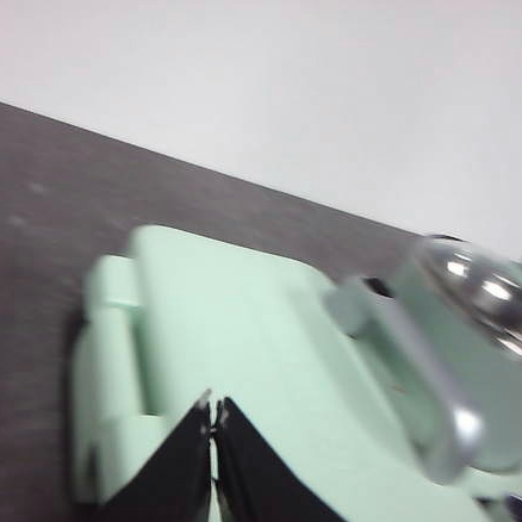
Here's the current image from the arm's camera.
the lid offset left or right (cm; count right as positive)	19.7
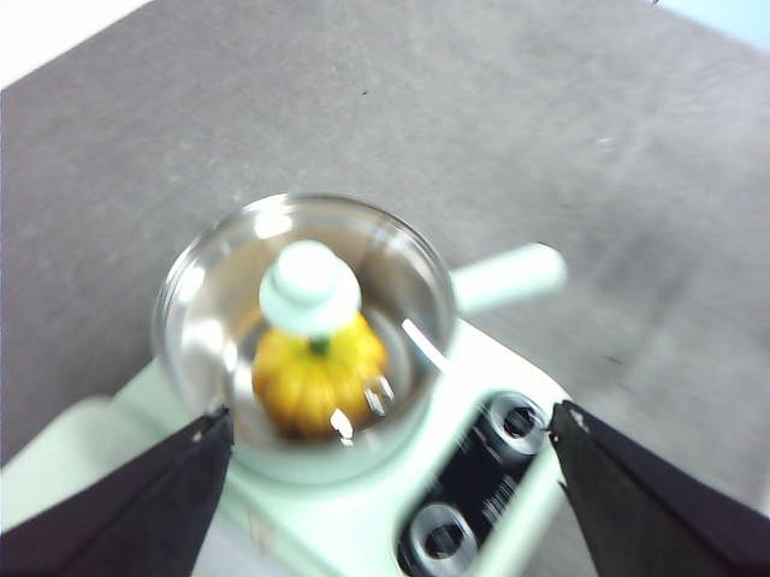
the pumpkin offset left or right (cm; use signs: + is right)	-4.5
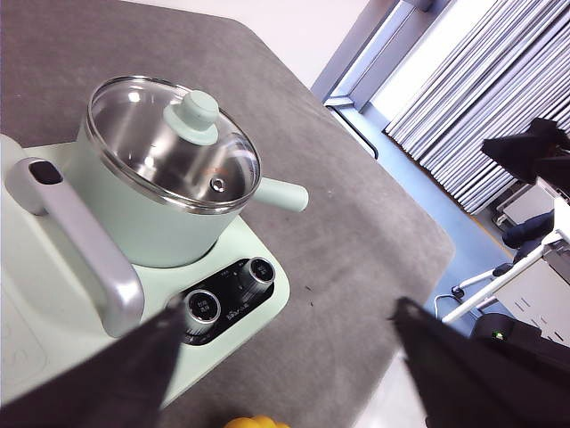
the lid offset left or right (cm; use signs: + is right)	-11.1
